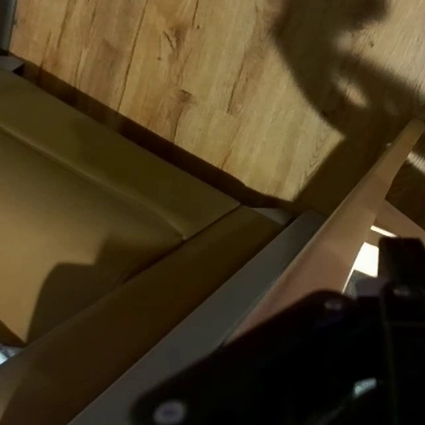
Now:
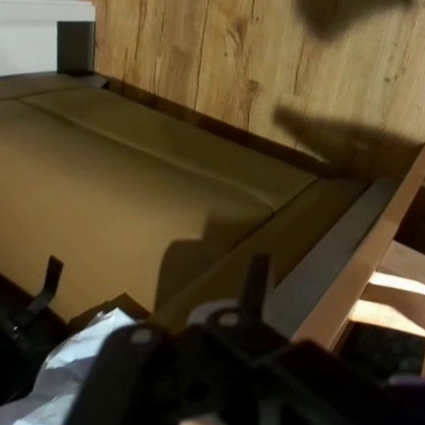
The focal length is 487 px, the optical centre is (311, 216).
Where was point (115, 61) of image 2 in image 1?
[35, 45]
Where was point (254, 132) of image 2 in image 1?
[180, 145]
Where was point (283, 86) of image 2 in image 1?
[217, 102]
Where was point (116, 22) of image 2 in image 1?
[41, 3]
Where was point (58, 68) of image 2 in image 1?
out of view
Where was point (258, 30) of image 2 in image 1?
[197, 39]
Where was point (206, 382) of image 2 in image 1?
on the gripper
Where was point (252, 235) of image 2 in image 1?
[152, 266]
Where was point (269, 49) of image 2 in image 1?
[207, 61]
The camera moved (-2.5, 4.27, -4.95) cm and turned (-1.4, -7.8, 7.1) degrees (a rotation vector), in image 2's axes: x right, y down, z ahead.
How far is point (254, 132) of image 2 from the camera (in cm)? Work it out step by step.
In image 1: (180, 145)
Lens distortion: small
Without the rotation = (180, 145) rotated by (1.4, 7.8, -7.1) degrees = (240, 147)
Shift in y = 147 - 132 = 15 px
Pixels from centre = 147 - 216 = -69 px
Depth = (focal length * move down - pixels from centre * move ahead) / shift = (487 * 4.27 - (-69) * (-4.95)) / 15 = (2079.49 - 341.55) / 15 = 1737.94 / 15 = 115.9 cm
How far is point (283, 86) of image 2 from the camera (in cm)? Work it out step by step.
In image 1: (217, 102)
Lens distortion: small
Without the rotation = (217, 102) rotated by (1.4, 7.8, -7.1) degrees = (270, 100)
Shift in y = 100 - 86 = 14 px
Pixels from centre = 100 - 216 = -116 px
Depth = (focal length * move down - pixels from centre * move ahead) / shift = (487 * 4.27 - (-116) * (-4.95)) / 14 = (2079.49 - 574.2) / 14 = 1505.29 / 14 = 107.5 cm
